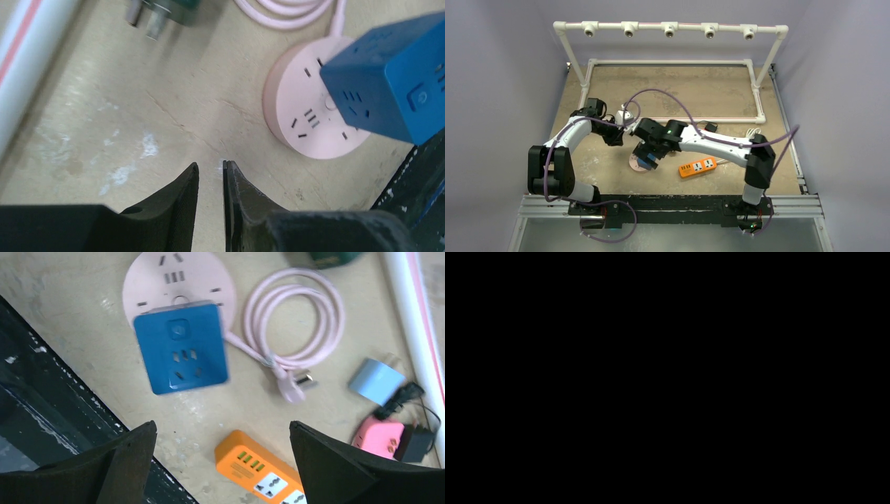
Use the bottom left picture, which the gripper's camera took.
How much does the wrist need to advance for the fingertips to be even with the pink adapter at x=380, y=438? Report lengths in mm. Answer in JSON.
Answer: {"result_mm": 68}
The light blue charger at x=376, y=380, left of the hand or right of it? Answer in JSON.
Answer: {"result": "right"}
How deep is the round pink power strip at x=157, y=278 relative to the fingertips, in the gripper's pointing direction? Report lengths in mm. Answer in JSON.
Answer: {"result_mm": 111}
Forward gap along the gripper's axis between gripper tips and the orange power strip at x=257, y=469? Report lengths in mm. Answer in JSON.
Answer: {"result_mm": 31}
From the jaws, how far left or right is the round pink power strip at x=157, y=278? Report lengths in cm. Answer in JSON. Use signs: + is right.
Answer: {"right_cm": -5.6}
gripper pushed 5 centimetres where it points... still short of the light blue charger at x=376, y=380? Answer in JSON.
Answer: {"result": true}
